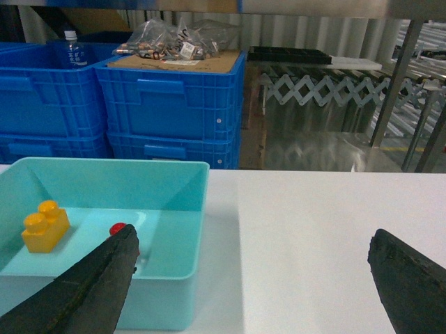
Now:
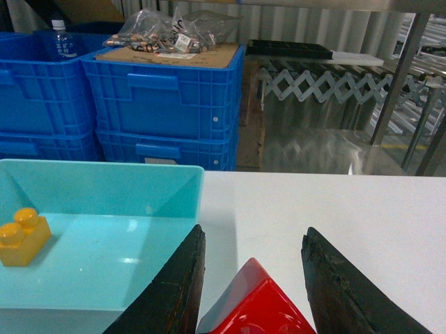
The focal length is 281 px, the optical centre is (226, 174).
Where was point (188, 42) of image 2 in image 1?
[192, 50]
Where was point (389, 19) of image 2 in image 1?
[387, 24]
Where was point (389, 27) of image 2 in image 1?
[387, 32]
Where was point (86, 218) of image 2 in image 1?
[101, 211]
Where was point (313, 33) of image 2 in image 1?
[313, 39]
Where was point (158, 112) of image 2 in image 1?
[165, 115]
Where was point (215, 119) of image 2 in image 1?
[219, 120]
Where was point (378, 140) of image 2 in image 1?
[378, 142]
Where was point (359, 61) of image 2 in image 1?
[358, 66]
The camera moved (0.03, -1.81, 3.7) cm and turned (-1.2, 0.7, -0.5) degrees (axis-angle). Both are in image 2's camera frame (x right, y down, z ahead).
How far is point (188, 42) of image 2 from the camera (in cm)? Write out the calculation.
In image 1: (192, 50)
Lens distortion: small
Corrected for the turn = (192, 50) rotated by (1.2, -0.7, 0.5) degrees = (189, 42)
Shift in x = 189 - 188 = 1 px, too small to triangulate
Depth by eye ≈ 74.4 cm
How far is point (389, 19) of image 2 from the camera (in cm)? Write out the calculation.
In image 1: (387, 24)
Lens distortion: small
Corrected for the turn = (387, 24) rotated by (1.2, -0.7, 0.5) degrees = (386, 19)
Shift in x = 386 - 389 = -3 px, too small to triangulate
Depth by eye ≈ 187.9 cm
